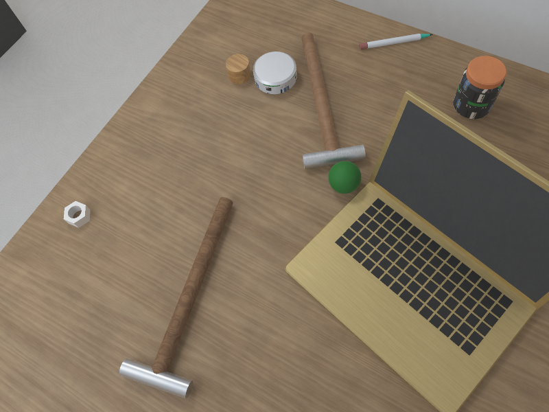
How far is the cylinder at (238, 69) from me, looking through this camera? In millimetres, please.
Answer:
971
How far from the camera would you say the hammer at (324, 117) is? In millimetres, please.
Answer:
919
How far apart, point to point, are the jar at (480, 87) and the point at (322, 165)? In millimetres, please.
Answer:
296
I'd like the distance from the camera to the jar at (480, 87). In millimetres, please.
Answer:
841
